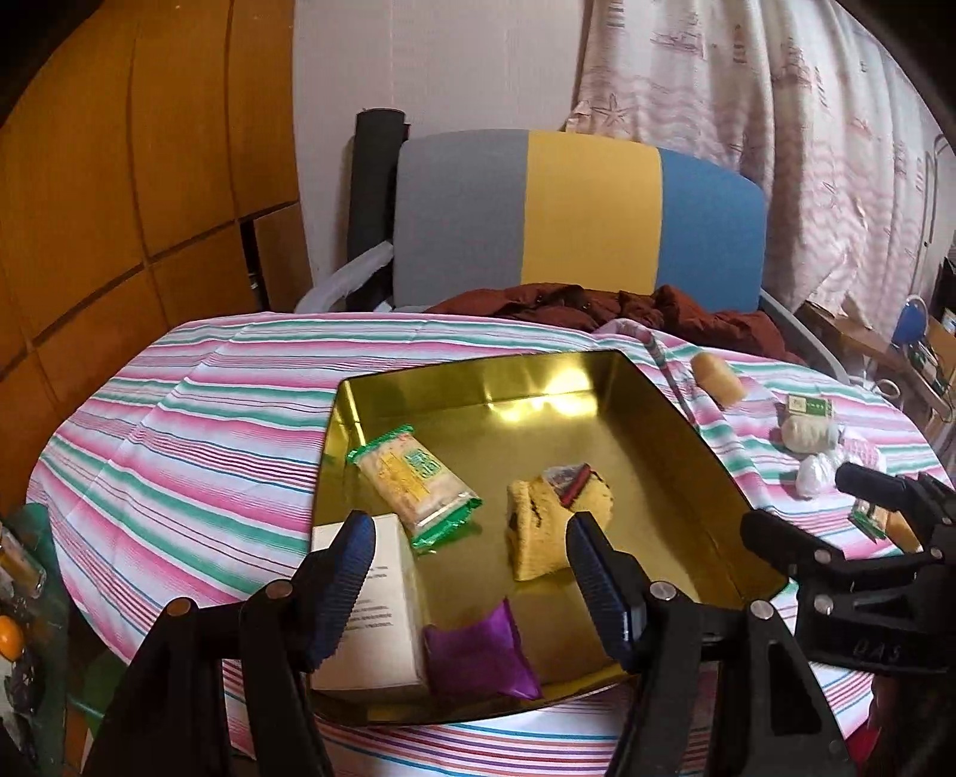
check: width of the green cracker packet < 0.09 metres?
Yes.
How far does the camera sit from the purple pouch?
0.150 metres.
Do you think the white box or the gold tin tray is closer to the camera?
The white box.
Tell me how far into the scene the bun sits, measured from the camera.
0.347 metres.
